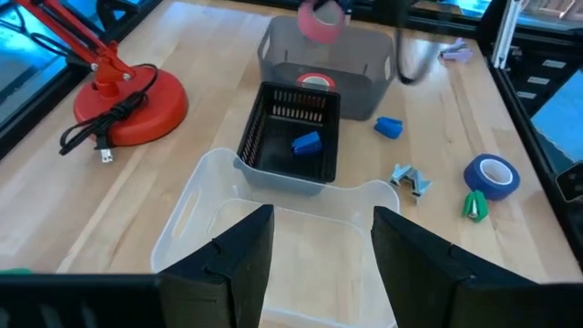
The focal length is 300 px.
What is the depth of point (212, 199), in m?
0.33
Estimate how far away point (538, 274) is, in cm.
33.2
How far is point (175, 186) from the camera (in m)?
0.36
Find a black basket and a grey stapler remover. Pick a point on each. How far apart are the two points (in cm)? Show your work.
Black basket: at (274, 149), depth: about 41.0 cm
Grey stapler remover: at (410, 178), depth: about 38.4 cm
Difference in the image plane: about 18.3 cm
Depth difference = 41.0 - 38.4 = 2.6 cm
Distance = sqrt(difference in the image plane^2 + depth difference^2) = sqrt(18.3^2 + 2.6^2) = 18.5 cm
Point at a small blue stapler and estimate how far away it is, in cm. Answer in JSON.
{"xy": [306, 144], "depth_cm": 39.5}
